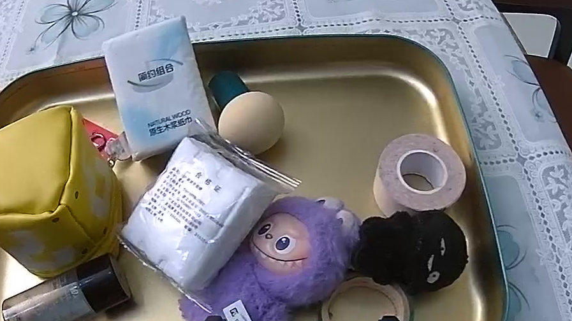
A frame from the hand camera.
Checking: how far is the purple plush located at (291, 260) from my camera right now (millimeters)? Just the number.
221

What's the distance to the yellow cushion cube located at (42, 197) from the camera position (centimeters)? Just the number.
19.8

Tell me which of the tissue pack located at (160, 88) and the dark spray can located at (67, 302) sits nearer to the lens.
dark spray can

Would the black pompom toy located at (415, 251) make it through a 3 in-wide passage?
Yes

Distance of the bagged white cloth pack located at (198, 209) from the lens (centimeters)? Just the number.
21.3

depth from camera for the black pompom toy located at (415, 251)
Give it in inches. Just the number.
8.8

